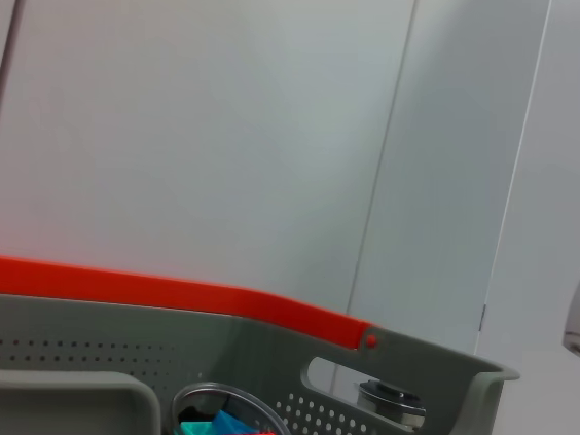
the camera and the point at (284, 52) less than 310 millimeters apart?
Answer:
no
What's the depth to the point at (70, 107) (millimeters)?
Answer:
427 millimeters
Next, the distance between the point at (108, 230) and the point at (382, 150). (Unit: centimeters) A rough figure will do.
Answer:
35 centimeters
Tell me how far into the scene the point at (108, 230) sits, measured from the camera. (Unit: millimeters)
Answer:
459 millimeters
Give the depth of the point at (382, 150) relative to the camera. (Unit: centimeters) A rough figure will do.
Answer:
70 centimeters
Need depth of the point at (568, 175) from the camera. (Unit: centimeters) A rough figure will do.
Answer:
94 centimeters
